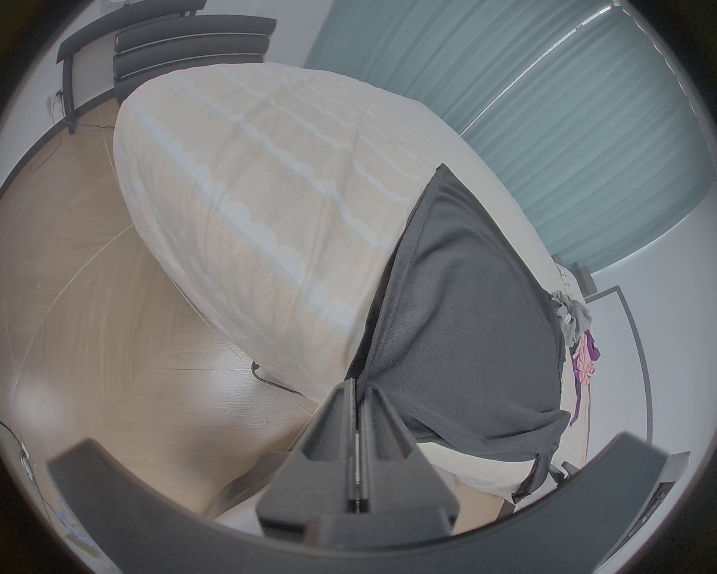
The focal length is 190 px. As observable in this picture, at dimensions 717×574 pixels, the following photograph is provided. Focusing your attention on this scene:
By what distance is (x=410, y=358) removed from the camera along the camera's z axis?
14.0 cm

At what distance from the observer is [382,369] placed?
0.415 feet

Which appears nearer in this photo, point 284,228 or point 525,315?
point 284,228

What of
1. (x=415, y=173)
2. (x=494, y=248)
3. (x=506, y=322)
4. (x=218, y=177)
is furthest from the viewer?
(x=494, y=248)

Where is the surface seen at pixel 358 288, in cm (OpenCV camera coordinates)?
(0.0, 0.1, 14.6)

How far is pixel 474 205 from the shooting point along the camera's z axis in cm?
33.1

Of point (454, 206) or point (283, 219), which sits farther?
point (454, 206)

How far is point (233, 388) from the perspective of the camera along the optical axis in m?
0.39

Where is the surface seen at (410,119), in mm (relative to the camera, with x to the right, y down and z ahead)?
(163, -523, 474)

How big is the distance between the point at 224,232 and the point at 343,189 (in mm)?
115

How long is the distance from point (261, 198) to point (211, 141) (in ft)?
0.29

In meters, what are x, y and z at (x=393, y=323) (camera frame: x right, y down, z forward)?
(0.027, 0.027, 0.143)

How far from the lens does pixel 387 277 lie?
0.533ft

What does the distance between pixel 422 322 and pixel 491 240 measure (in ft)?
0.93

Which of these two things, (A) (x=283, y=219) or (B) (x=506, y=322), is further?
(B) (x=506, y=322)

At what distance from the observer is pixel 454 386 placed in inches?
5.81

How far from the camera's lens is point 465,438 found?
5.22 inches

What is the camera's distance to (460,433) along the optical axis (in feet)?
0.43

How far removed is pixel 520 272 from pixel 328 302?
0.43 meters

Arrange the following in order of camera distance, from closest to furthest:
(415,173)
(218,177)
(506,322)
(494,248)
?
1. (218,177)
2. (506,322)
3. (415,173)
4. (494,248)

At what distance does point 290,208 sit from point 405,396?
16.6 cm

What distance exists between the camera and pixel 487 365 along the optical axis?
0.18 m
